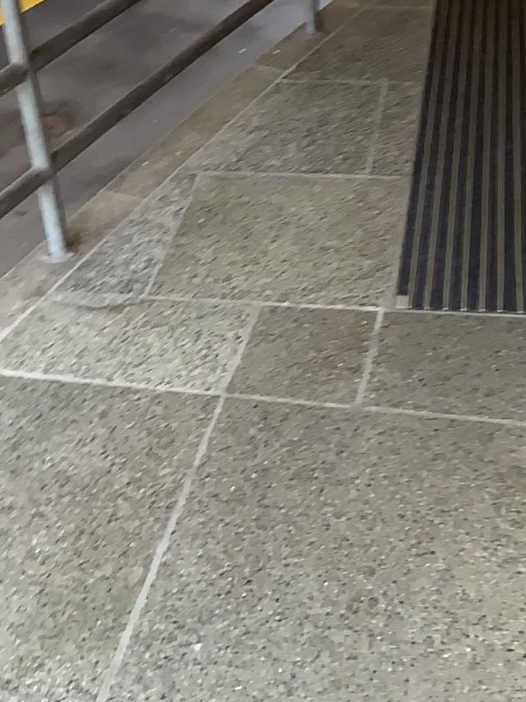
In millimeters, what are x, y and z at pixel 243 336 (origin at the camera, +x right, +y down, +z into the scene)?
(-40, -31, 2368)

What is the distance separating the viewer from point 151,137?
302 cm

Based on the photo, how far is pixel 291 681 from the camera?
1721mm

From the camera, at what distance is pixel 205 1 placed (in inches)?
117

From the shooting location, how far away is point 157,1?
2809mm

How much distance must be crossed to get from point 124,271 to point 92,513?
0.72 meters

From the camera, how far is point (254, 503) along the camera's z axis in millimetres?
2010

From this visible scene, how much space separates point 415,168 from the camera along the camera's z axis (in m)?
2.84

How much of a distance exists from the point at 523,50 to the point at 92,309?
1.62 meters

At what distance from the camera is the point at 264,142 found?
301cm

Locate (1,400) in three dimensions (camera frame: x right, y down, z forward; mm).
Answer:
(-509, 94, 2276)

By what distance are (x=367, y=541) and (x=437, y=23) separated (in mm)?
2078

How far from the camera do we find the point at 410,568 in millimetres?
1863

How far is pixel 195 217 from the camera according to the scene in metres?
2.75

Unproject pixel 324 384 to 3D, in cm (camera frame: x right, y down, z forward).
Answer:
(12, 6, 223)
